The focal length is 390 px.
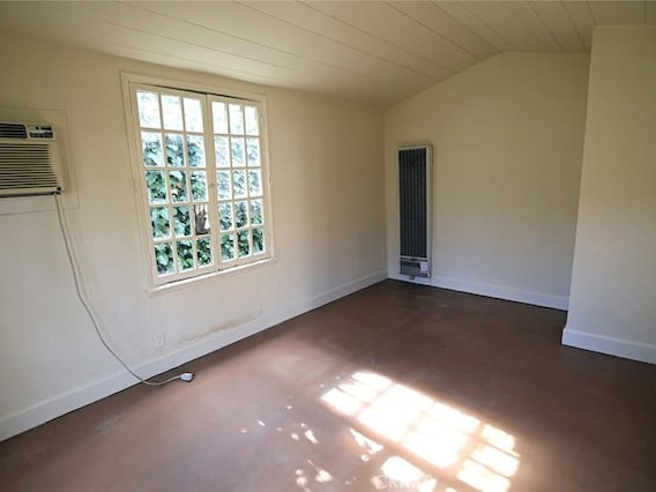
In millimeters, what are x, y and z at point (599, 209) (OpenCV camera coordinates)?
(1946, -261, 2813)

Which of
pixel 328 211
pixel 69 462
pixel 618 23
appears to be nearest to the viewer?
pixel 69 462

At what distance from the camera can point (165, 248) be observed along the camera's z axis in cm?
281

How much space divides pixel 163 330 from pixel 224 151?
1453 millimetres

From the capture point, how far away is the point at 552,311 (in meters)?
3.84

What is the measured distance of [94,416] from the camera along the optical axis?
7.76ft

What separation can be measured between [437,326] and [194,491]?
7.95ft

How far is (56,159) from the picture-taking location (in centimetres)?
219

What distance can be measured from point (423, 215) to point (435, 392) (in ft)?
8.01

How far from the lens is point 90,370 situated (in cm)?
248

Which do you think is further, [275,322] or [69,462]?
[275,322]

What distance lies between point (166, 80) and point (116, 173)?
0.75m

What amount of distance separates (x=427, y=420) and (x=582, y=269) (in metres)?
1.72

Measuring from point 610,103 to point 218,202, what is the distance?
2.89 m

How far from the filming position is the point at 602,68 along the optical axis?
2.68 metres

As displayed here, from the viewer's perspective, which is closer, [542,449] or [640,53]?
[542,449]

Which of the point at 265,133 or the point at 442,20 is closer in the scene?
the point at 442,20

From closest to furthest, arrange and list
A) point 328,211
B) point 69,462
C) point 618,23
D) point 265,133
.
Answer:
point 69,462, point 618,23, point 265,133, point 328,211

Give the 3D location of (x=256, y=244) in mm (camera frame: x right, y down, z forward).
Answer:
(-633, -16, 3473)

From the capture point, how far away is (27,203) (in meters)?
2.14

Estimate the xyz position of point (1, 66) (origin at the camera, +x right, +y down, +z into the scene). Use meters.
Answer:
(-1.70, -0.94, 2.02)

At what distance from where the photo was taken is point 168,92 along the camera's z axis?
2.71m

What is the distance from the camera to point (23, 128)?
2056 millimetres
